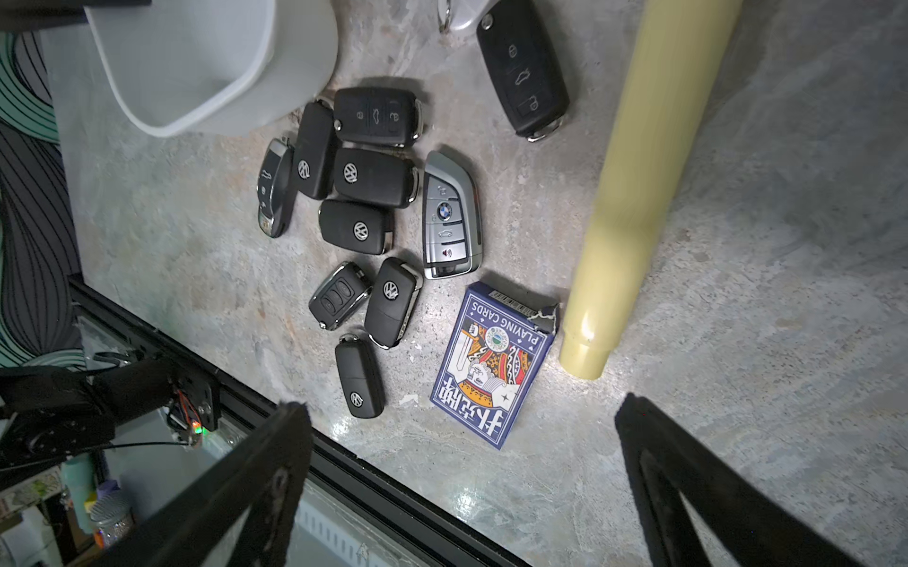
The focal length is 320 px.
Looking at the image, the white rounded plastic storage box located at (187,54) is positioned relative to the silver fob in this vertical direction: up.
The white rounded plastic storage box located at (187,54) sits, compared with the silver fob, to the left in the photo.
